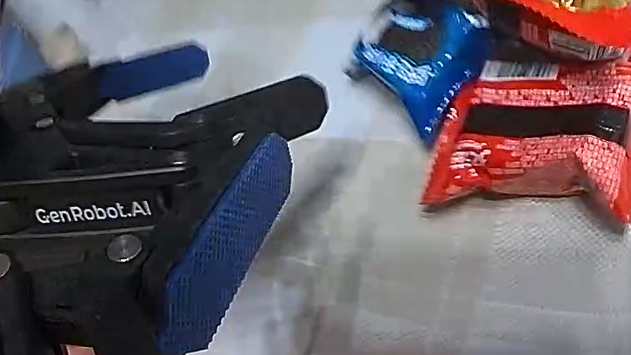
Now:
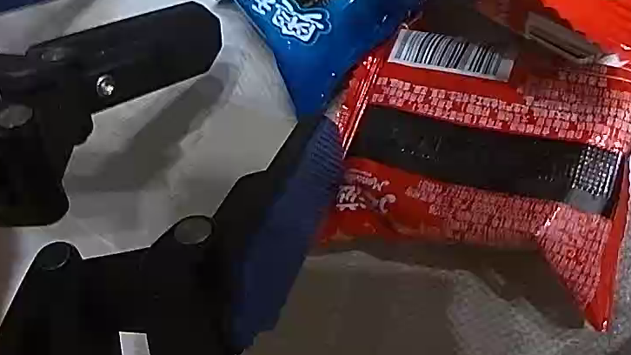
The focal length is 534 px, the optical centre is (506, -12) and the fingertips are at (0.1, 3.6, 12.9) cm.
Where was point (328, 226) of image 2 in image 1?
[445, 180]
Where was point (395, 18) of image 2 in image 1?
[479, 58]
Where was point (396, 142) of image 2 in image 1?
[489, 122]
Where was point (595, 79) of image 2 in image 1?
[609, 70]
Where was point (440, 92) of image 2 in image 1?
[514, 91]
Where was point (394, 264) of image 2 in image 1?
[493, 199]
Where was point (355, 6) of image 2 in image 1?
[451, 57]
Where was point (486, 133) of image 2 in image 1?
[544, 109]
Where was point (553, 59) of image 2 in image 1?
[576, 60]
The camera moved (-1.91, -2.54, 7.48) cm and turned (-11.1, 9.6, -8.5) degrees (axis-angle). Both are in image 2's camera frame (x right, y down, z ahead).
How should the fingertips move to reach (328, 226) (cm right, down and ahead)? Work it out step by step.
Match in image 1: (445, 180)
Lens distortion: too large to triangulate
Depth by eye ≈ 11.0 cm
Right of the camera ≈ -4.1 cm
Down from the camera ≈ 5.5 cm
From the fingertips = (right, down, depth) - fingertips = (-4.1, 5.5, 11.0) - (0.1, 3.6, 12.9) = (-4.2, 1.9, -1.9) cm
Is that point where the fingertips would close? maybe
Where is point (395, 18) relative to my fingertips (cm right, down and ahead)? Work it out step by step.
Match in image 1: (479, 58)
Lens distortion: small
Corrected for the turn = (479, 58) rotated by (11.1, -9.6, 8.5) degrees = (386, -57)
Disparity in y = -57 - 18 = -75 px
Pixels from centre = -57 - (-12) = -45 px
Depth = (focal length · move down - pixels from centre · move ahead) / disparity = (534 · (-2.54) - (-45) · 7.48) / (-75) = (-1356.36 - (-336.6)) / (-75) = -1019.76 / (-75) = 13.6 cm
Right of the camera = (x - centre x) · depth / focal length = (395 - 506) · 13.6 / 534 = -2.8 cm
Down from the camera = (y - centre y) · depth / focal length = (18 - (-12)) · 13.6 / 534 = 0.8 cm
From the fingertips = (right, down, depth) - fingertips = (-2.8, 0.8, 13.6) - (0.1, 3.6, 12.9) = (-2.9, -2.8, 0.7) cm
Is that point where the fingertips would close? no
